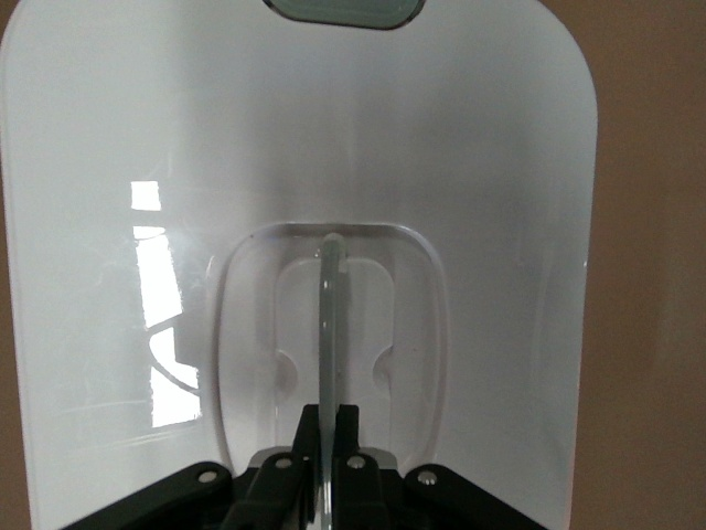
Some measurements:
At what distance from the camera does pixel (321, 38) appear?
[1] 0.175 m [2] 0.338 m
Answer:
[1] 0.175 m
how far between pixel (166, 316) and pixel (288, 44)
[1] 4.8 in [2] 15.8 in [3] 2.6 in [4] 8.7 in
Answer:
[1] 4.8 in
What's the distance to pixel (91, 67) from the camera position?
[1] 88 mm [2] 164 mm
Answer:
[2] 164 mm
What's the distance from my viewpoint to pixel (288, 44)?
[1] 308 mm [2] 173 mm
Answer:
[2] 173 mm
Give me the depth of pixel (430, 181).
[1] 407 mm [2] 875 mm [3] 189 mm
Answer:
[3] 189 mm
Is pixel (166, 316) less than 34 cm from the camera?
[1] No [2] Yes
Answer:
[2] Yes
